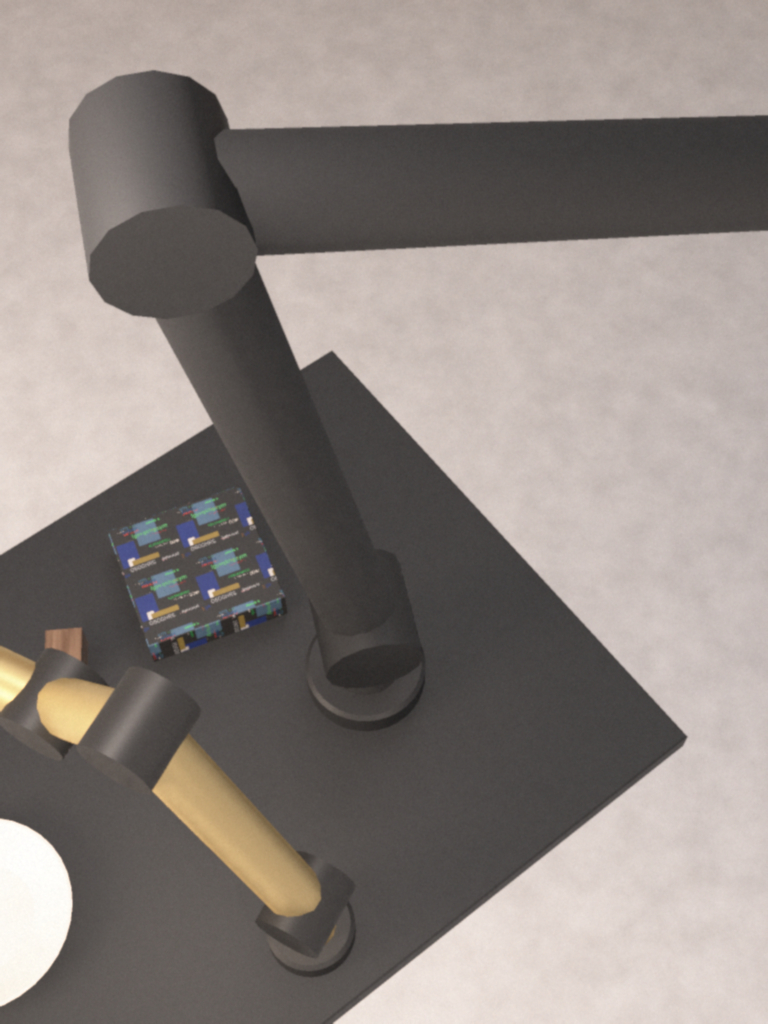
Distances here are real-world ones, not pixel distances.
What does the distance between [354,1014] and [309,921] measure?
3.153 ft

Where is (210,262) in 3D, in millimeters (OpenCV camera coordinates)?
(-91, -130, 736)

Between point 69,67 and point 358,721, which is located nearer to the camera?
point 358,721

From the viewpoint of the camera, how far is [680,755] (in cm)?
220.8

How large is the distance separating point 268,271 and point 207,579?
1.398 metres

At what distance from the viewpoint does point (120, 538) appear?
55.79 inches

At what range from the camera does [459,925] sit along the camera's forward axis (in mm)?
2081

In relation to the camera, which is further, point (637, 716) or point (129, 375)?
point (129, 375)

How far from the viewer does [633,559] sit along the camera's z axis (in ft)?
7.806

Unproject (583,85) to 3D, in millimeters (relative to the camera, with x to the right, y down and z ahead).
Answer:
(414, -886, 2927)

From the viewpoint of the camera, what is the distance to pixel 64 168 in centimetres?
282.0

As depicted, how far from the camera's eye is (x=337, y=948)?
1221 millimetres

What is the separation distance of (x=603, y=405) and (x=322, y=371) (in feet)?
3.527

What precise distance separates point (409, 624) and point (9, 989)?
0.469m

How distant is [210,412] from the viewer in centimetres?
90.7

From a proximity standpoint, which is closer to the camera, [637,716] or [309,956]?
[309,956]

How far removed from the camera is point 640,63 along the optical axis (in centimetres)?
295.8
